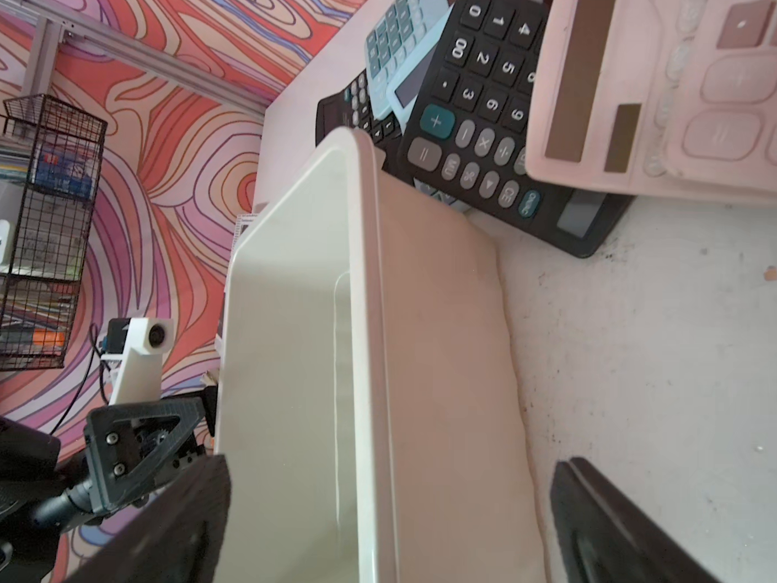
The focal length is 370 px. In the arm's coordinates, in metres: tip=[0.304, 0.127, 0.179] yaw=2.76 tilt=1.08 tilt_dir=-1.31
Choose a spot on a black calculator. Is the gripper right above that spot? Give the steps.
Black calculator: pixel (481, 110)
Going straight down, the gripper lands at: (633, 440)
Error right in the picture ~ -0.035 m
Error up in the picture ~ 0.187 m
Picture right, in the arm's axes = (cos(yaw), sin(yaw)) = (cos(2.76), sin(2.76)) = (-0.928, 0.372)
Picture up, in the arm's axes = (-sin(yaw), cos(yaw)) = (-0.372, -0.928)
Move = error right * picture right + error up * picture up = -0.035 * (-0.928, 0.372) + 0.187 * (-0.372, -0.928) = (-0.037, -0.187) m
Target = tip + move = (0.304, 0.127) + (-0.037, -0.187) = (0.267, -0.060) m
Length of the move = sqrt((-0.037)**2 + (-0.187)**2) = 0.191 m
Lined up (within 0.02 m)? 0.191 >= 0.02, so no
